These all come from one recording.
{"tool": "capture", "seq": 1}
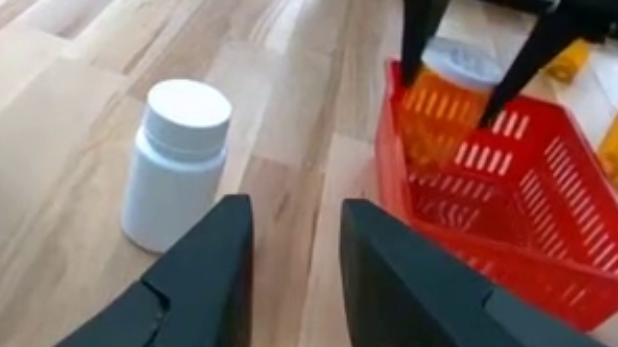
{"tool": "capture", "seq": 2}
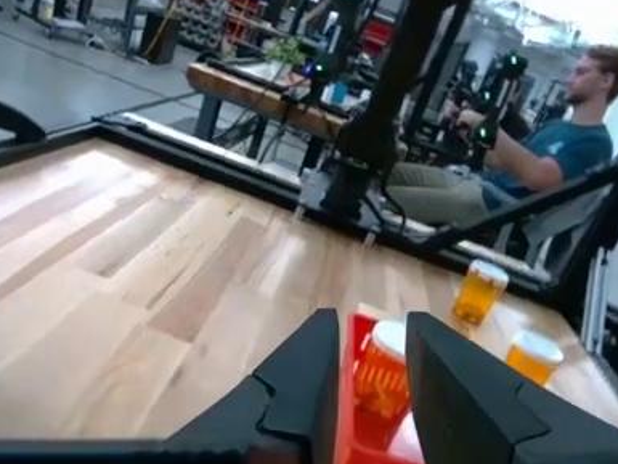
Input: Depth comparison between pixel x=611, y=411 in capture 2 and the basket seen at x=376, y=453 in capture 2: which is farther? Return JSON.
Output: {"result": "pixel x=611, y=411 in capture 2"}
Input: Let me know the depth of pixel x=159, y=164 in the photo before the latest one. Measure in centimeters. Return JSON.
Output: {"result_cm": 27.0}
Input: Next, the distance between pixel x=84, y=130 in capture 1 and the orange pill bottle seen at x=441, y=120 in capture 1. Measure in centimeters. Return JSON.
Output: {"result_cm": 19.0}
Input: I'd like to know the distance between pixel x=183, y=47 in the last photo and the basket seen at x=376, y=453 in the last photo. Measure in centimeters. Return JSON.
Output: {"result_cm": 542.2}
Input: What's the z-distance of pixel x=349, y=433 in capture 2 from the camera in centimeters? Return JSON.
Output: {"result_cm": 30.1}
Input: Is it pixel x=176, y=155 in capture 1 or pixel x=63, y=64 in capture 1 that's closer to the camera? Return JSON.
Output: {"result": "pixel x=176, y=155 in capture 1"}
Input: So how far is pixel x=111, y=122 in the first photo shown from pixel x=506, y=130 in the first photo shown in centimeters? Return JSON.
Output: {"result_cm": 22.8}
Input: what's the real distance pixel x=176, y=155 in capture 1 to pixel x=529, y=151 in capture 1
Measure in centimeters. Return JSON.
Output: {"result_cm": 23.2}
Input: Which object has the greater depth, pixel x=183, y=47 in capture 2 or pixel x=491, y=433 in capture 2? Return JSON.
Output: {"result": "pixel x=183, y=47 in capture 2"}
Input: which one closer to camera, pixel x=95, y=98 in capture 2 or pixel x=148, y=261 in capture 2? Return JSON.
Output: {"result": "pixel x=148, y=261 in capture 2"}
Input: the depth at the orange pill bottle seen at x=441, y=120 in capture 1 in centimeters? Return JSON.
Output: {"result_cm": 36.4}
